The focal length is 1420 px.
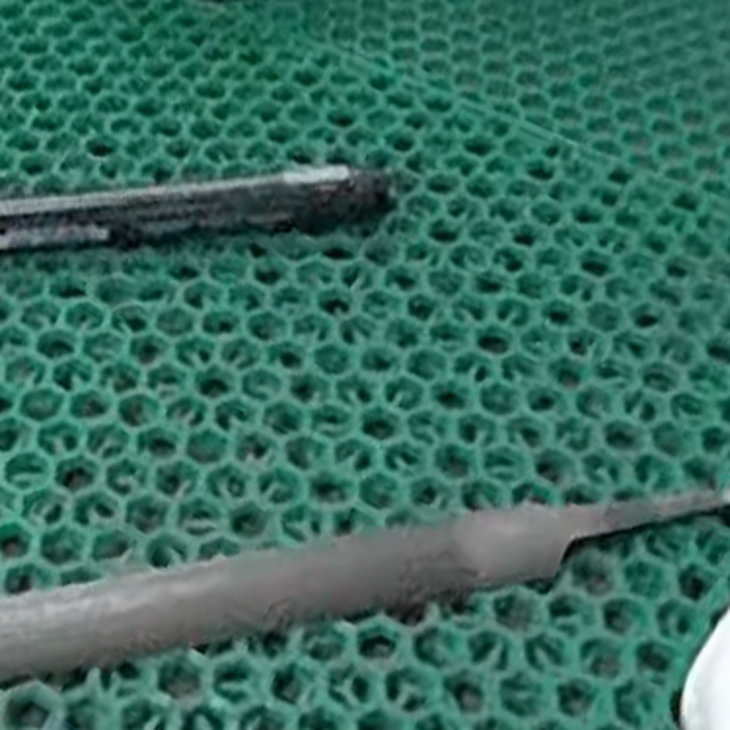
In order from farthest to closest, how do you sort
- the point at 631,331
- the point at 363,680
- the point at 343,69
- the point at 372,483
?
1. the point at 343,69
2. the point at 631,331
3. the point at 372,483
4. the point at 363,680

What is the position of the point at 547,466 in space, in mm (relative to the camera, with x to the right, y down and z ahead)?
(44, 24, 346)

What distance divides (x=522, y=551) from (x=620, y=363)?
6.8cm

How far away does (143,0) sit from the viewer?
473 mm

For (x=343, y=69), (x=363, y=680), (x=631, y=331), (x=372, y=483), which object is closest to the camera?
(x=363, y=680)

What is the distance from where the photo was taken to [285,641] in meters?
0.309

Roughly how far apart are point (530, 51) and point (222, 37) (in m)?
0.103

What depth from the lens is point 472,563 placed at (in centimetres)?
32.2

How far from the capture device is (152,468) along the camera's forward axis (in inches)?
13.30

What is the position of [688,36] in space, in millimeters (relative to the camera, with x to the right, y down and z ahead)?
(110, -112, 480)

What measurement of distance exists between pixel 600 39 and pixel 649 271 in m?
0.121

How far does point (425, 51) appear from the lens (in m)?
0.463

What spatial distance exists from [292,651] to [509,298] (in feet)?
0.397

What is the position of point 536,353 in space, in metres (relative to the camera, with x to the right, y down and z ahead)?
(0.044, -0.003, 0.369)

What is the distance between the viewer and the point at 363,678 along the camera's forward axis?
0.997 ft

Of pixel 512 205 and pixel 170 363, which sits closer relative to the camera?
pixel 170 363

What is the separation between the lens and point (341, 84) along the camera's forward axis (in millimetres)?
444

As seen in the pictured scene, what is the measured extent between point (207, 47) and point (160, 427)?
16.1 cm

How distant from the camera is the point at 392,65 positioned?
1.500 ft

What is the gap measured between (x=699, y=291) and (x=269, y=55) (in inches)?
6.30

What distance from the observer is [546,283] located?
15.19 inches

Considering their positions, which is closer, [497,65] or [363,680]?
[363,680]
